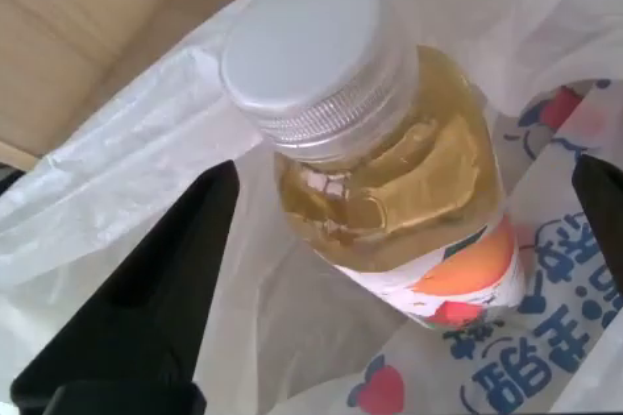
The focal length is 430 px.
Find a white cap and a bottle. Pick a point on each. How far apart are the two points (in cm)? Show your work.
White cap: at (320, 58), depth ≈ 7.5 cm
Bottle: at (358, 99), depth ≈ 7.4 cm
Offset across the image ≈ 1.0 cm
Depth offset = 7.5 - 7.4 = 0.1 cm
Straight-line distance = √(offset across the image² + depth offset²) = √(1.0² + 0.1²) = 1.0 cm
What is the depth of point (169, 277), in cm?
8.2
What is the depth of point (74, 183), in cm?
14.4
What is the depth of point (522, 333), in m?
0.207
